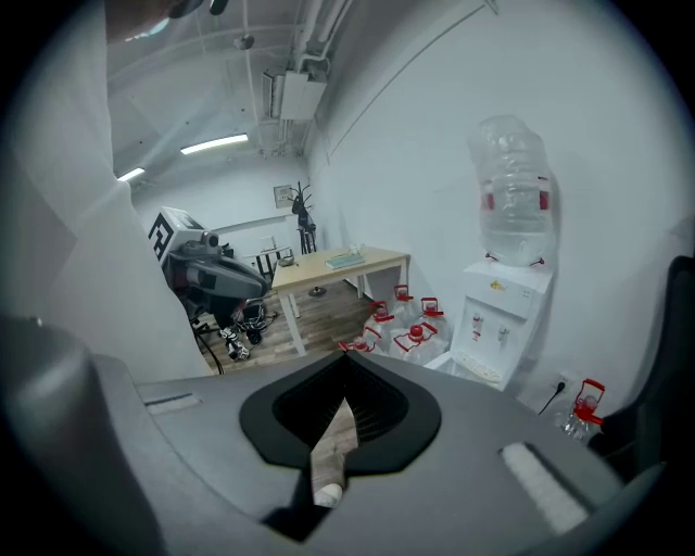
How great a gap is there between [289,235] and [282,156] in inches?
79.19

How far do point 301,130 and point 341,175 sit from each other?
2.018 m

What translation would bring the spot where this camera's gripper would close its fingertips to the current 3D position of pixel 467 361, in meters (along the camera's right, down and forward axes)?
(0.531, 0.327, 0.456)

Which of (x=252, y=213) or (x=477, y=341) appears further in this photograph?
(x=252, y=213)

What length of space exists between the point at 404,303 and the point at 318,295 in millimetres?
1686

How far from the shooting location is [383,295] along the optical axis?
5.685ft

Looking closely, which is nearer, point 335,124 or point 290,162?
point 335,124

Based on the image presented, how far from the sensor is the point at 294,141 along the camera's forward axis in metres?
3.089

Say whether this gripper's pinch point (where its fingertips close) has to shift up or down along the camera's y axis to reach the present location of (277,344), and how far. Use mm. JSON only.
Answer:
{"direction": "down", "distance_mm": 683}

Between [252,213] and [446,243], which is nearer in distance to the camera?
[446,243]

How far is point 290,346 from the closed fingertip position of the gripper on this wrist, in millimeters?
1627

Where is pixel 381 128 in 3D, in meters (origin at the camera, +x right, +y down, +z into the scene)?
(0.302, -1.224, 1.104)

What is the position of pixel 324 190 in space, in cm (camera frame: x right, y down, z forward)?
(-40.9, -154.7, 286.2)

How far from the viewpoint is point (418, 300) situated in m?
1.091

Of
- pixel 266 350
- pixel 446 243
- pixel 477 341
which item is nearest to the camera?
pixel 477 341

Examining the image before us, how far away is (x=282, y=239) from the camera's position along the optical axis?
3992mm

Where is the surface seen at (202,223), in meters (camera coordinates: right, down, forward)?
(-3.521, -1.229, 3.170)

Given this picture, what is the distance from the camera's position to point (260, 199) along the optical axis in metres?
3.537

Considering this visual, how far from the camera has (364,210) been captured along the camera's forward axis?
5.637 ft

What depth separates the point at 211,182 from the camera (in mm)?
3006

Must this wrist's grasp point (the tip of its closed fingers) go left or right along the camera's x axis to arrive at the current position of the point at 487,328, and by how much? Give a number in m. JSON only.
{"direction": "right", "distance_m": 0.541}

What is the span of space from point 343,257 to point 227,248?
3.808 metres

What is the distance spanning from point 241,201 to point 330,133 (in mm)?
2715

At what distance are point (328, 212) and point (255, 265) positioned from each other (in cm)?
207.8

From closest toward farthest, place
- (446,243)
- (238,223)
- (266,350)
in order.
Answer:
(446,243) → (266,350) → (238,223)

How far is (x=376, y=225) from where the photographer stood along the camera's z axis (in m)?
1.573

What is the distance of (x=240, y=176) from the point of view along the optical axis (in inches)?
127.16
